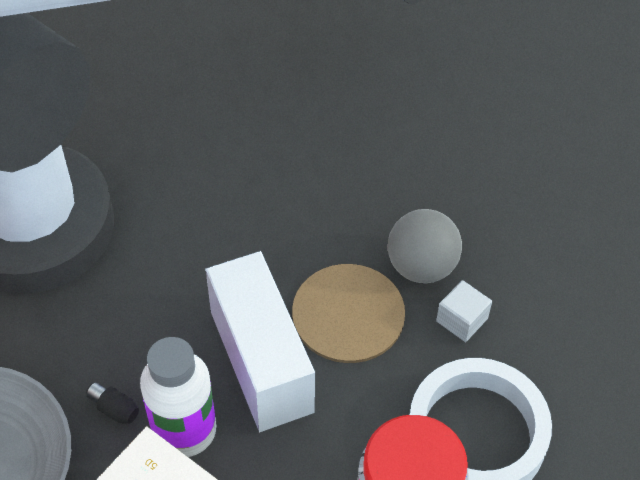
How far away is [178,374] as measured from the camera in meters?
0.739

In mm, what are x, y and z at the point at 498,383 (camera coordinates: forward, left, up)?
(838, -129, -104)

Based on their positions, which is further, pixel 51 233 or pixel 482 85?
pixel 482 85

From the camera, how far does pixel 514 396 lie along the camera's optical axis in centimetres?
83.7

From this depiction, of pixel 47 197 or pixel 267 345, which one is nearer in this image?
pixel 267 345

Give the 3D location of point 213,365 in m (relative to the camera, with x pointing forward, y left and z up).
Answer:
(0.860, 0.079, -0.093)

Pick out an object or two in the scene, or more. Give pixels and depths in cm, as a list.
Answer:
- ball [424,246]: 86.1 cm
- bottle [178,396]: 75.4 cm

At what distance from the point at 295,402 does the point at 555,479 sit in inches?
7.46

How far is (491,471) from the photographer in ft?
2.588

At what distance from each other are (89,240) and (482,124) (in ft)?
1.145

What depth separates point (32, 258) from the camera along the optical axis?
0.871 m

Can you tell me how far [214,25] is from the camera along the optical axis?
3.482ft

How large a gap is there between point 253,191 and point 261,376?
215mm

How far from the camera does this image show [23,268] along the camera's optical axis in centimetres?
86.7

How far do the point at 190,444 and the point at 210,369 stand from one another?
0.237 feet

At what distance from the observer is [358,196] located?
951 mm

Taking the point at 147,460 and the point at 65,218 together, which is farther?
the point at 65,218

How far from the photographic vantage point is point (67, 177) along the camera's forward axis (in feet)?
2.873
